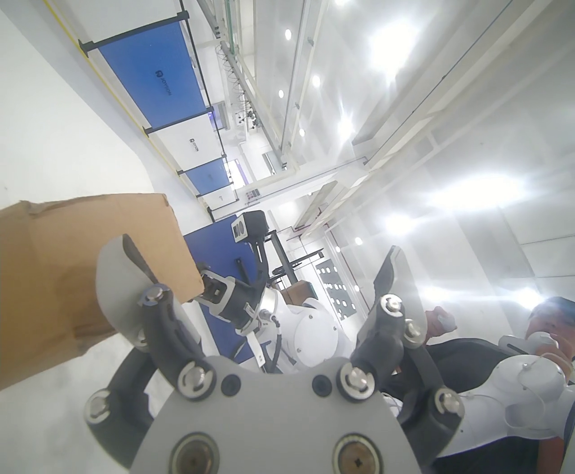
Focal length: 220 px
From where the picture was taken, the point at [481, 76] is about 313 cm away.
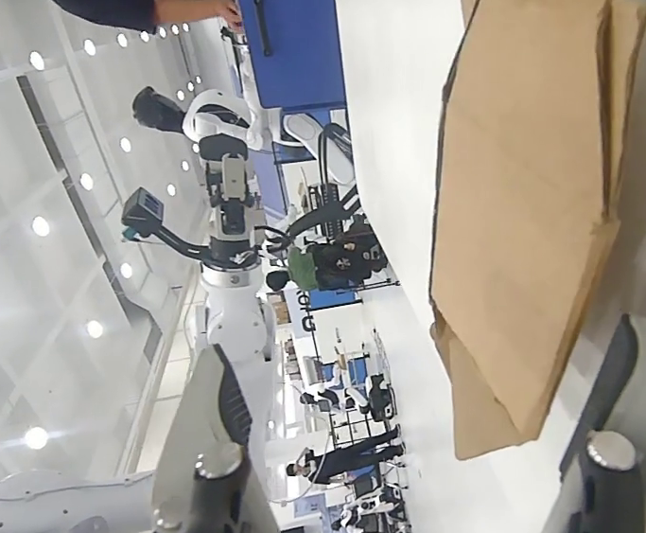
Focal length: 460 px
From where the picture was taken, the point at [422, 114] is about 32 cm away.
